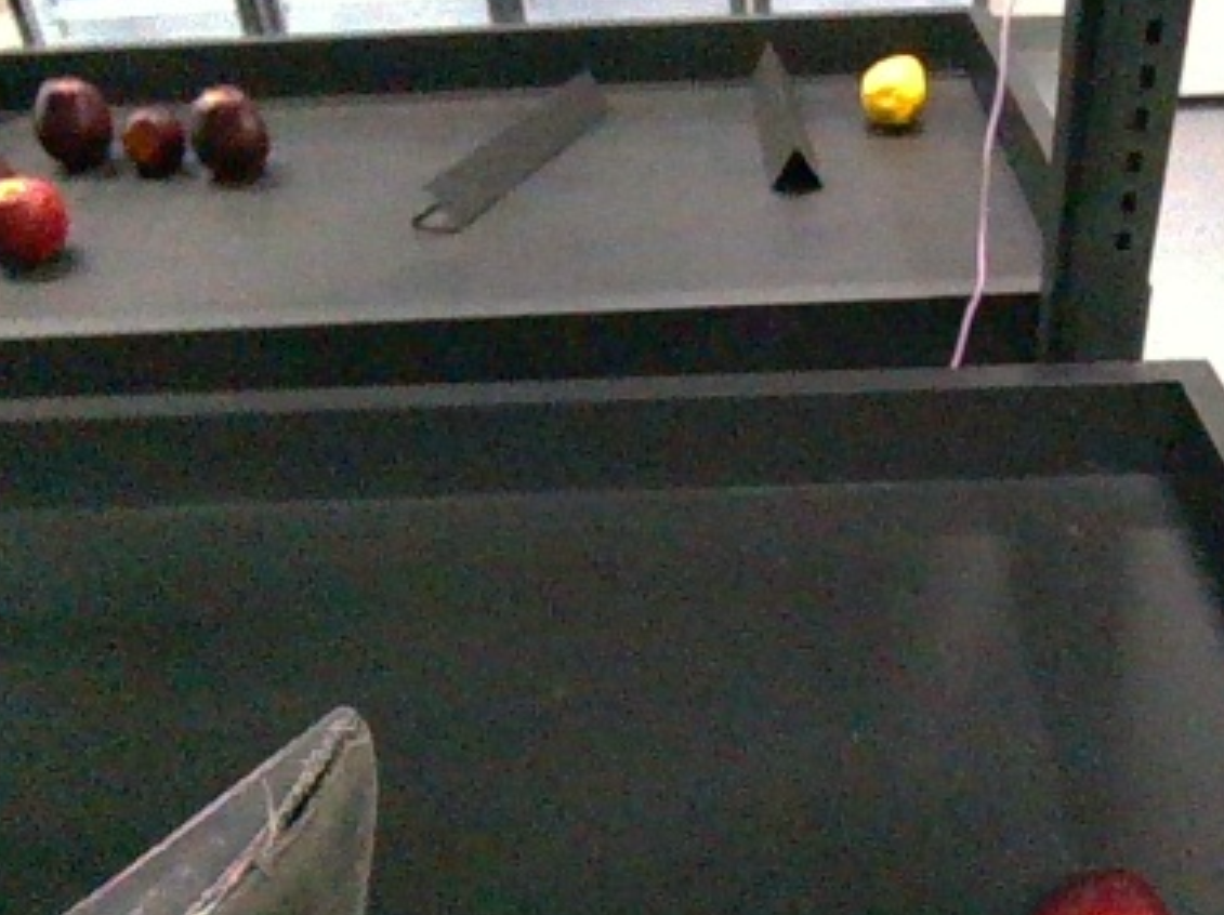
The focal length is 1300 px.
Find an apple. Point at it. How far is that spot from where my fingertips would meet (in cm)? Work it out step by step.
Where the fingertips would meet: at (901, 766), depth ≈ 10.0 cm
Apple: at (73, 121), depth ≈ 133.6 cm
Forward = object depth - fingertip depth = 133.6 - 10.0 = 123.6 cm
Right of the fingertips ≈ -76.5 cm
Down from the fingertips ≈ -39.3 cm
Total distance = √(forward² + right² + down²) = √(123.6² + (-76.5)² + (-39.3)²) = 150.6 cm
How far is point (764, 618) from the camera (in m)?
0.733
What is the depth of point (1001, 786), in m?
0.624
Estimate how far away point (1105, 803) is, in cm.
61.3
